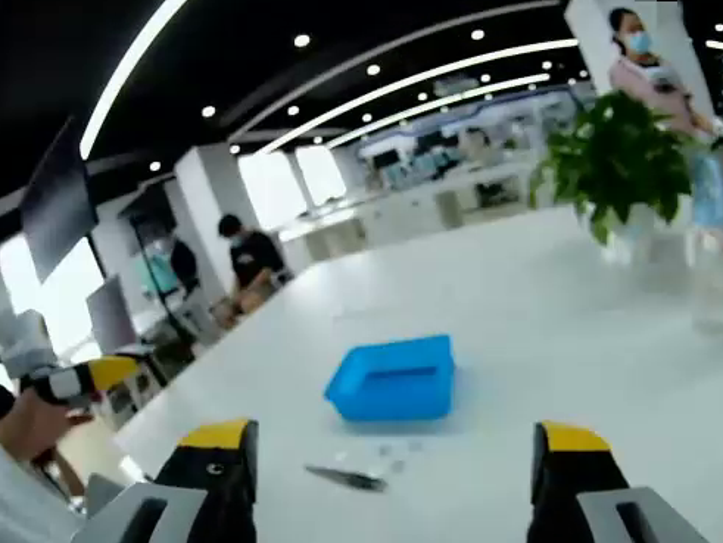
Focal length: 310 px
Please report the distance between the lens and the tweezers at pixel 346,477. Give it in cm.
approx. 28.5 cm
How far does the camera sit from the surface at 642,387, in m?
approx. 0.205 m
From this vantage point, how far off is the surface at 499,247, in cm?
approx. 60.9 cm
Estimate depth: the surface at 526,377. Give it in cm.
approx. 30.6 cm
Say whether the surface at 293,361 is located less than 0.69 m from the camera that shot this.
yes
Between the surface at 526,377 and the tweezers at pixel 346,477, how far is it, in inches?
approx. 9.1 in
